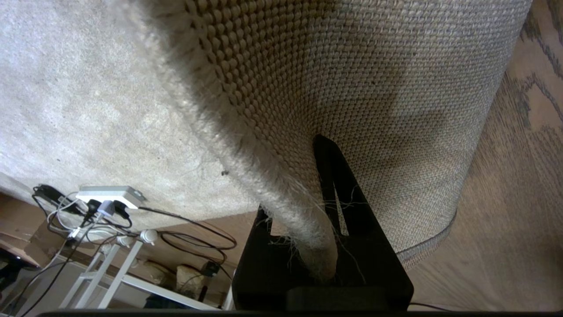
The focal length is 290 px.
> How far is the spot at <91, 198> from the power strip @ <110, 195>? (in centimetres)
15.7
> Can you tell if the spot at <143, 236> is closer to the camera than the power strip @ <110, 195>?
Nope.
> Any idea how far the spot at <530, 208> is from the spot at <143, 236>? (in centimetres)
139.4
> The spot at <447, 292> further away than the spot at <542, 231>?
Yep.
